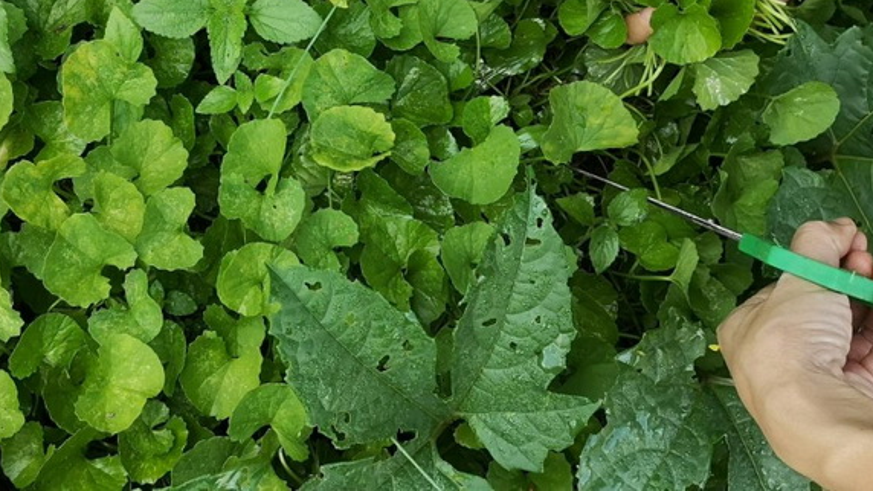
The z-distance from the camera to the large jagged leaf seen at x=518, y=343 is 759mm.
